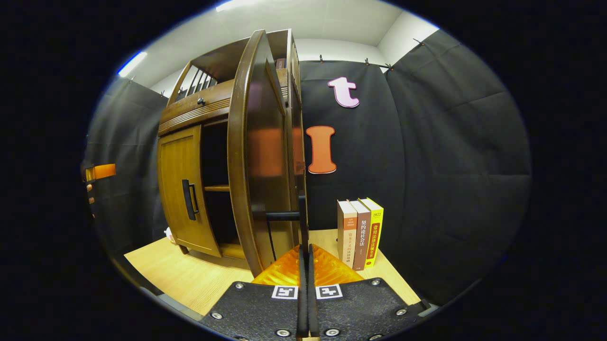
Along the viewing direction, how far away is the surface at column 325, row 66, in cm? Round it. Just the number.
93
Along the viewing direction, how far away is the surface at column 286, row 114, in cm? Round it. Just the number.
38
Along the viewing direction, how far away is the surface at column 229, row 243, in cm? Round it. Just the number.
54
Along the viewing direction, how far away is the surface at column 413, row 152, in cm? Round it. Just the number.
81
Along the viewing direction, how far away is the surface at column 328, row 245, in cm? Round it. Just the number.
71
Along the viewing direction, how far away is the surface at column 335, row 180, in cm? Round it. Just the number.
95
